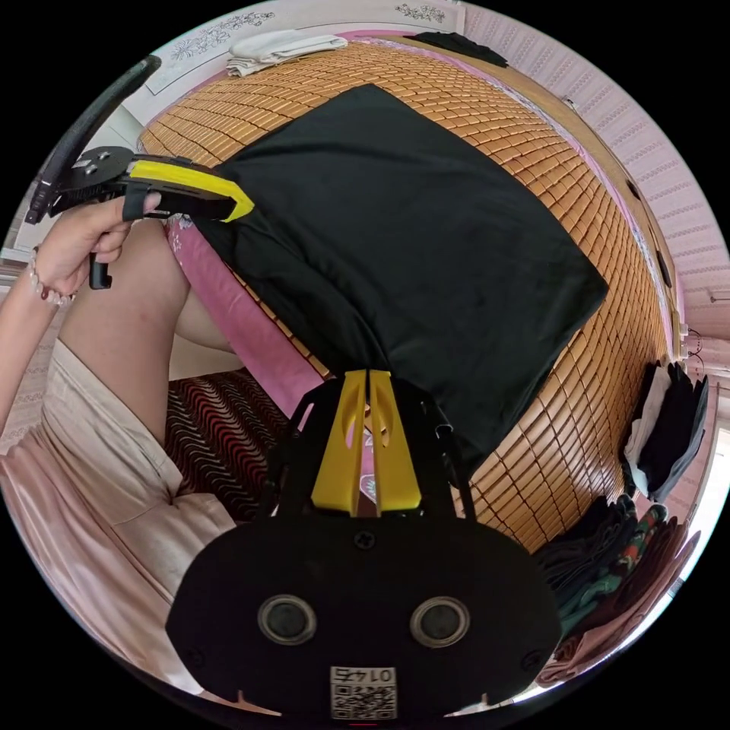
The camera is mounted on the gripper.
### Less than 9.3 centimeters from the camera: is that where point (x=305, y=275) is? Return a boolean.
False

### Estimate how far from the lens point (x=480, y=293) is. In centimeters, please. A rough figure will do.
Approximately 18 centimeters

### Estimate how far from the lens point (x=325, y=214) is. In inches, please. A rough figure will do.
Approximately 7 inches

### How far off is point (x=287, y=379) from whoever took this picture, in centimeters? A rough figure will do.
Approximately 20 centimeters

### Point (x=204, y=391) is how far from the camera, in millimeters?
Approximately 366 millimeters

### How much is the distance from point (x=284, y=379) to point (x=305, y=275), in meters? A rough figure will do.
Approximately 0.10 meters

